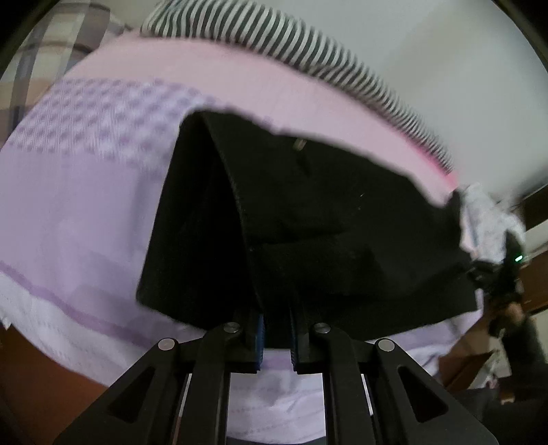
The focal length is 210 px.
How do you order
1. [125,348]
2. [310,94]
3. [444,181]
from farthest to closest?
[444,181] → [310,94] → [125,348]

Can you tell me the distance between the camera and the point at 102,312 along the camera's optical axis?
3.89 inches

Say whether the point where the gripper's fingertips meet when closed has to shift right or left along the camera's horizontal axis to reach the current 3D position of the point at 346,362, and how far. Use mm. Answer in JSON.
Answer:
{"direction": "right", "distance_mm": 24}

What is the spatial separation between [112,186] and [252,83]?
0.239m

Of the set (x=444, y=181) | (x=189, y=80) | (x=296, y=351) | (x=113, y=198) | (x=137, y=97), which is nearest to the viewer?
(x=296, y=351)

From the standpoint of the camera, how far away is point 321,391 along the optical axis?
0.140m

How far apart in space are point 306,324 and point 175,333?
9.3 centimetres

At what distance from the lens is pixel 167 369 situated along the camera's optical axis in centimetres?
5.2

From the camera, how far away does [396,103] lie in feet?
1.271

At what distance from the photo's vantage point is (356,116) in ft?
1.178

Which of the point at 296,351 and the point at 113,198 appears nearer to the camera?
the point at 296,351

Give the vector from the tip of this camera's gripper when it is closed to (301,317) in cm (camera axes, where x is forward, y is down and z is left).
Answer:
(-4.4, 0.3, -1.2)

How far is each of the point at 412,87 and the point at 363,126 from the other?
37.9 centimetres

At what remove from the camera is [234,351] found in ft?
0.224

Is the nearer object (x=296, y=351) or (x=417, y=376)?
(x=417, y=376)

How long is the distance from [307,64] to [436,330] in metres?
0.530

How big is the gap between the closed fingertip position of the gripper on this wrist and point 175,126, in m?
0.177

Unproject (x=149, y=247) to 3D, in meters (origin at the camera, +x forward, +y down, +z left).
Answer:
(0.129, 0.011, 0.089)

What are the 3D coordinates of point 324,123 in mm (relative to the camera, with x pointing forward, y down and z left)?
(289, -167, -76)

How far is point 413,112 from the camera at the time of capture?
419 mm

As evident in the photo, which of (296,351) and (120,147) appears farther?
(120,147)

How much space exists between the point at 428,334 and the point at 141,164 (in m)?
0.416

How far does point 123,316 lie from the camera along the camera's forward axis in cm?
10.6

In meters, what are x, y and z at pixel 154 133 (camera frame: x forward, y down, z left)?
(0.162, -0.093, 0.115)

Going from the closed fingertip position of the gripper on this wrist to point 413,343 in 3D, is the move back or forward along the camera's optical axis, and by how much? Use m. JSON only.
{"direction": "forward", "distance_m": 0.076}

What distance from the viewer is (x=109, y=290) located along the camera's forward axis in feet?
0.350

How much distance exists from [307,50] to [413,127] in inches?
14.81
